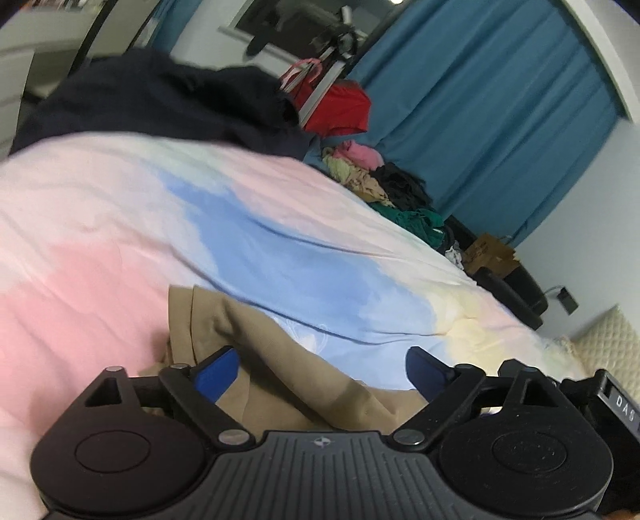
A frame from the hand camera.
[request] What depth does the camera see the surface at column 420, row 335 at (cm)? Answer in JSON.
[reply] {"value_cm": 50.1}
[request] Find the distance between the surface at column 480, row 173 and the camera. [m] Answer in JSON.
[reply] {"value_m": 1.566}
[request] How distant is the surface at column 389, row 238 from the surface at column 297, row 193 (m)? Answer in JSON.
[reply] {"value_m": 0.237}
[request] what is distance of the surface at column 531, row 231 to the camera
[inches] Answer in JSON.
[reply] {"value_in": 70.6}
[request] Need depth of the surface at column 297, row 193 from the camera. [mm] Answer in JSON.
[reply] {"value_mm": 558}
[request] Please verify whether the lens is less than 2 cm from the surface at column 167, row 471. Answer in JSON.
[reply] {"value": false}
